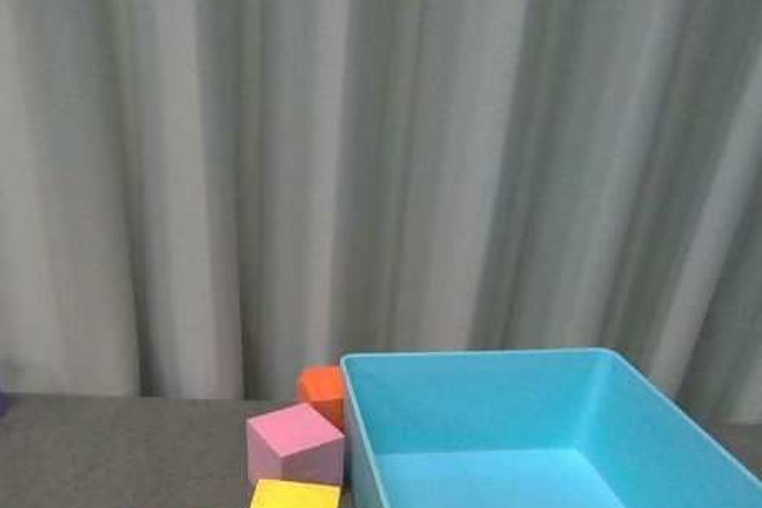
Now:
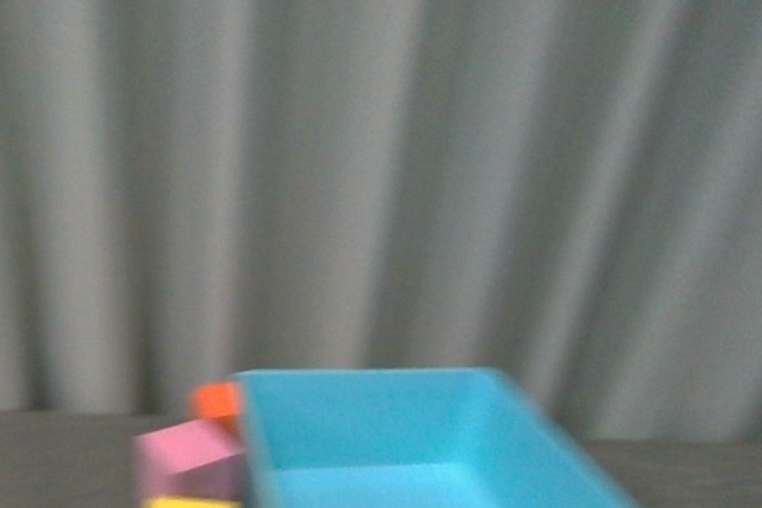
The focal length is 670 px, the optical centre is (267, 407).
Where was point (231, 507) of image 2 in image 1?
[336, 490]
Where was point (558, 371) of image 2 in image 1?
[687, 350]
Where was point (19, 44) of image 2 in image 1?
[126, 42]
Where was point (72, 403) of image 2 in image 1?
[181, 389]
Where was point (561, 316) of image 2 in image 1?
[691, 290]
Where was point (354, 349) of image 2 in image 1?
[461, 331]
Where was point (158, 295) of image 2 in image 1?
[261, 282]
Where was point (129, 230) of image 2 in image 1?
[233, 218]
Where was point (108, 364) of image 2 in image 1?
[213, 351]
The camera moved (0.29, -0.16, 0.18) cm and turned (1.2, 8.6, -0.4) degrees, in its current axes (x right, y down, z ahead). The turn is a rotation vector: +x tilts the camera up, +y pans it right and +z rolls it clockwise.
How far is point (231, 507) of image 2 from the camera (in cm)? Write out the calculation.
In image 1: (336, 490)
Lens distortion: small
With the camera's turn undone = (336, 490) rotated by (-1.2, -8.6, 0.4) degrees = (235, 504)
Shift in x = 235 − 231 = 4 px, too small to triangulate
Depth by eye ≈ 46.3 cm
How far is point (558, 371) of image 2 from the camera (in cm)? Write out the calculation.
In image 1: (687, 350)
Lens distortion: small
With the camera's turn undone = (687, 350) rotated by (-1.2, -8.6, 0.4) degrees = (558, 370)
Shift in y = 370 − 371 = -1 px, too small to triangulate
Depth by eye ≈ 74.1 cm
